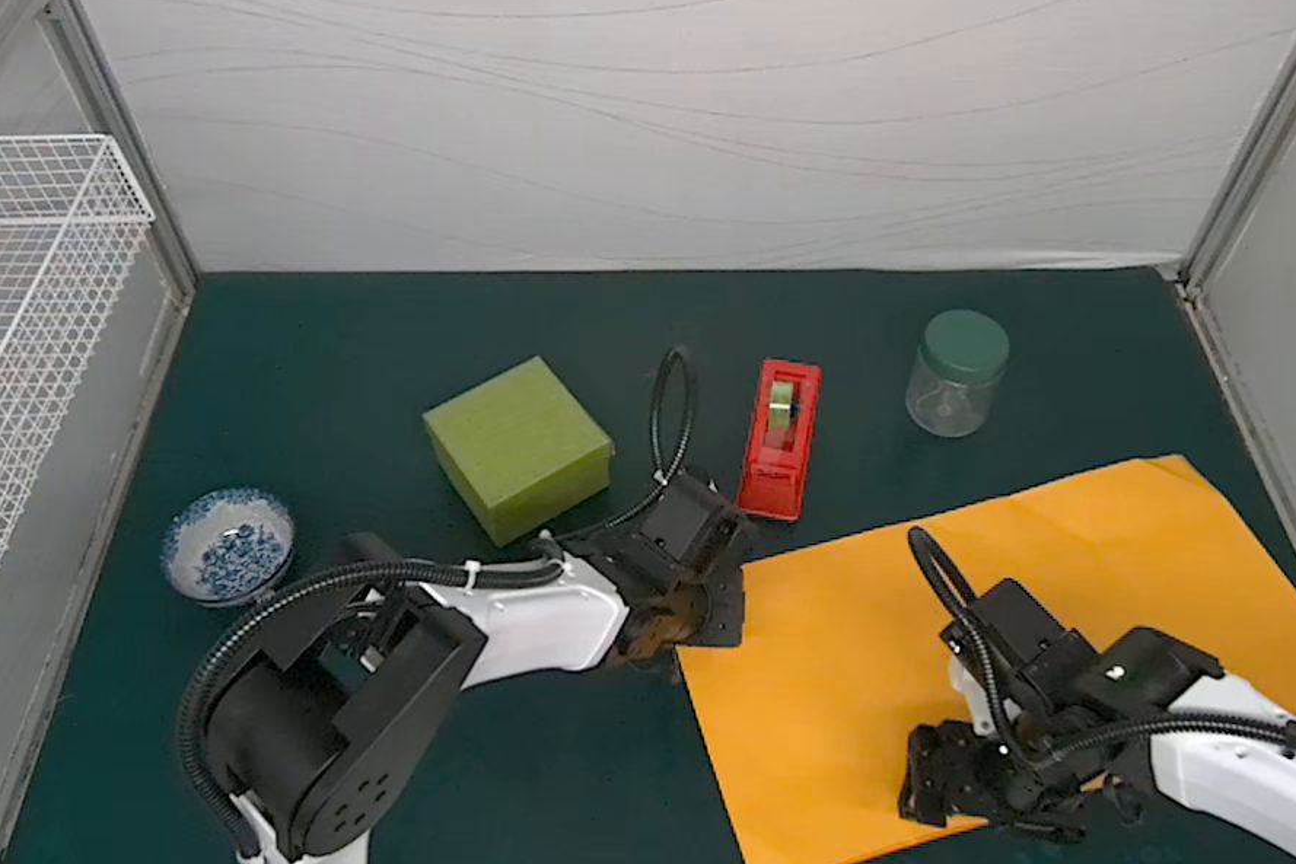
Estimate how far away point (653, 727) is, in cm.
90.7
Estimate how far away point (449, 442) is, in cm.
100.2
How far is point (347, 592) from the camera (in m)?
0.52
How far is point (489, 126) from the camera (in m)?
1.11
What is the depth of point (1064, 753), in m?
0.60
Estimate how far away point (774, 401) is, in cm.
103.5
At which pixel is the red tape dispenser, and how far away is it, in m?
(776, 480), 0.993 m
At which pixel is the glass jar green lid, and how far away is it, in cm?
(957, 362), 103.5 cm
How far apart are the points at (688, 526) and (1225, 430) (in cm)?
68.2
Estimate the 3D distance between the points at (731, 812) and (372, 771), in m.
0.45
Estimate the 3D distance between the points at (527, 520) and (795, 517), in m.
0.26
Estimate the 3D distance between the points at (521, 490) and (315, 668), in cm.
44.8
